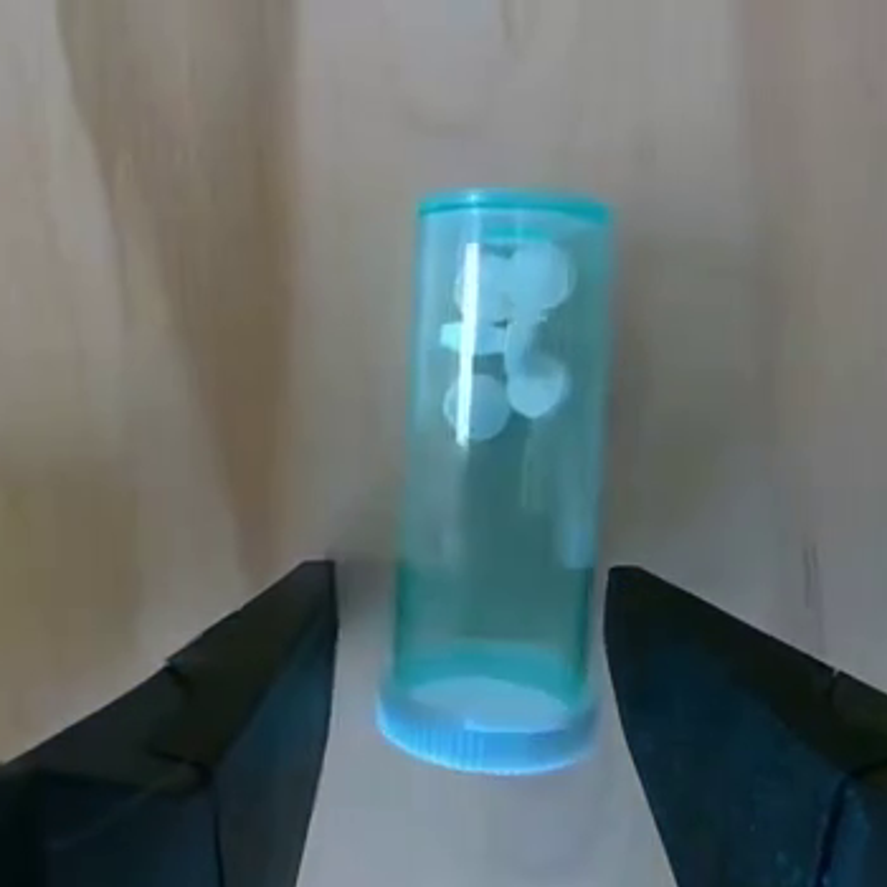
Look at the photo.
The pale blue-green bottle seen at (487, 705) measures 2.5 centimetres across.
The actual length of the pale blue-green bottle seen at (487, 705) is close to 6.8 centimetres.
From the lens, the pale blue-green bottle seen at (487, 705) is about 9.7 centimetres away.
